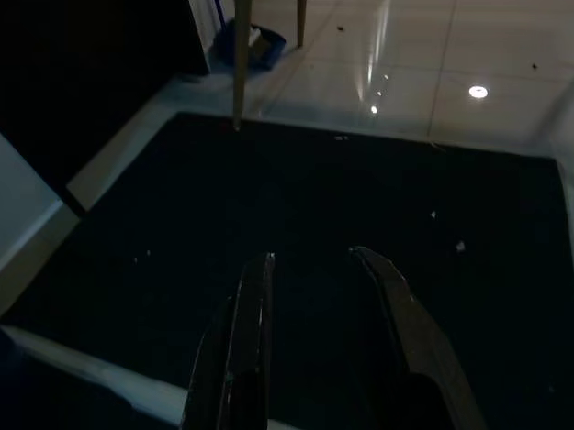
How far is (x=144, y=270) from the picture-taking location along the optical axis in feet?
3.258

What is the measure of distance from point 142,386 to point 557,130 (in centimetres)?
133.7

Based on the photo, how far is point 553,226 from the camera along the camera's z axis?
923mm

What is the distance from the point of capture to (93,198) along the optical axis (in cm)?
119.3

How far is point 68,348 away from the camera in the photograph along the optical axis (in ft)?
2.924

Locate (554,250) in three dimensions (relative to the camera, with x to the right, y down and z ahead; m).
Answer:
(0.628, 0.084, 0.883)

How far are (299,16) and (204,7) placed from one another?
15.22 inches

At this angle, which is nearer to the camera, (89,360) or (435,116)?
(89,360)

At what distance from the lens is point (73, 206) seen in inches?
43.54

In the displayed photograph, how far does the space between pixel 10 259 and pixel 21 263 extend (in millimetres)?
31

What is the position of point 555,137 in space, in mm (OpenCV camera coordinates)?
(804, -234, 1121)

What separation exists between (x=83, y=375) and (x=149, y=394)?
176 millimetres

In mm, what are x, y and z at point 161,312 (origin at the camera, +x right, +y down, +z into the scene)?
(-305, 236, 913)

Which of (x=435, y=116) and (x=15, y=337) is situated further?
(x=435, y=116)

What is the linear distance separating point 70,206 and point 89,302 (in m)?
0.312

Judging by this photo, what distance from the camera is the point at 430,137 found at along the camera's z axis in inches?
46.75

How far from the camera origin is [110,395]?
0.818m

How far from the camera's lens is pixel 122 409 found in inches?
31.36

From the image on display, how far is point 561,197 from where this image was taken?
976mm

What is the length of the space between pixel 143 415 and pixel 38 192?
0.647 meters
